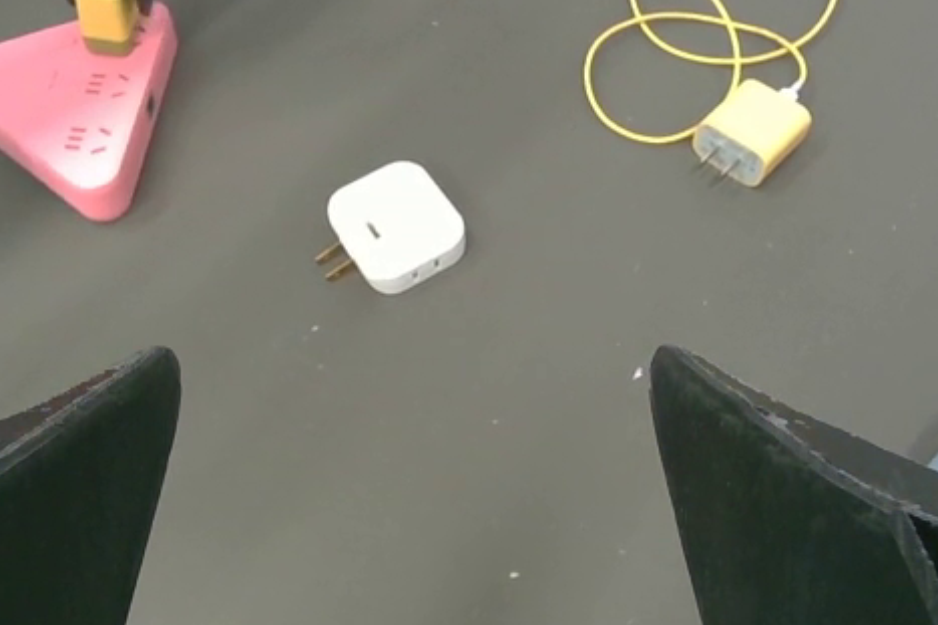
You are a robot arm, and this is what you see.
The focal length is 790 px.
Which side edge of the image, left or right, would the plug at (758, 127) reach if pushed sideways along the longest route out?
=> left
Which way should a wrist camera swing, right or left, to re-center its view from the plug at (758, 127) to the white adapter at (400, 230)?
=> left
